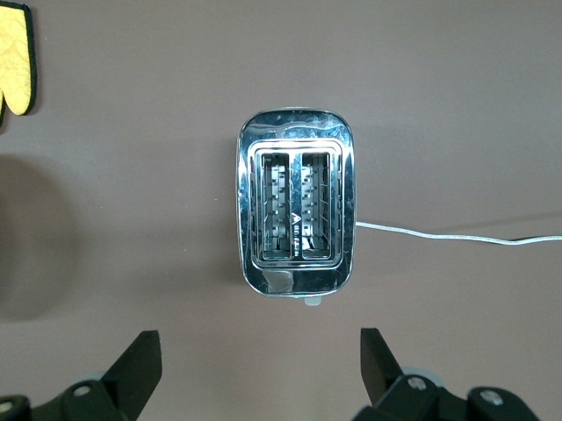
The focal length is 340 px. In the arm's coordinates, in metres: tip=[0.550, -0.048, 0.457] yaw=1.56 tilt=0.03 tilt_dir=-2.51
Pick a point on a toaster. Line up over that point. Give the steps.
Toaster: pixel (297, 207)
Where the gripper would land: (276, 234)
Offset right in the image: about 0.028 m
Offset up in the image: about 0.039 m
Image right, in the arm's axes = (cos(yaw), sin(yaw)) = (cos(1.56), sin(1.56)) = (0.011, 1.000)
Image up, in the arm's axes = (-sin(yaw), cos(yaw)) = (-1.000, 0.011)
Move = offset right * image right + offset up * image up = 0.028 * (0.011, 1.000) + 0.039 * (-1.000, 0.011) = (-0.039, 0.028) m
Goal = tip + move = (0.550, -0.048) + (-0.039, 0.028) = (0.511, -0.020) m
Distance to move = sqrt((-0.039)^2 + 0.028^2) = 0.048 m
Lined up before the move (within 0.02 m)? 0.048 >= 0.02, so no
